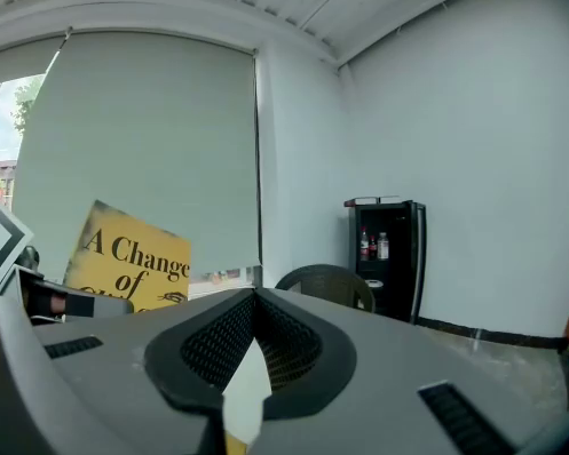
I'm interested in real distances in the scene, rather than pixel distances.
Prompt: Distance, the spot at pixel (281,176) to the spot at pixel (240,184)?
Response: Approx. 11.6 in

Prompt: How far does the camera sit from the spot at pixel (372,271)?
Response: Approx. 45.0 in

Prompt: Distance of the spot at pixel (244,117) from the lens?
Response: Approx. 45.6 in

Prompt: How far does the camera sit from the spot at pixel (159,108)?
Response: Approx. 31.1 in

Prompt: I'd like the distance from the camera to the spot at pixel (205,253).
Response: Approx. 41.0 in

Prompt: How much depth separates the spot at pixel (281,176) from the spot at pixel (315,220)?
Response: Approx. 7.3 in

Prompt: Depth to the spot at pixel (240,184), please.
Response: Approx. 46.0 in

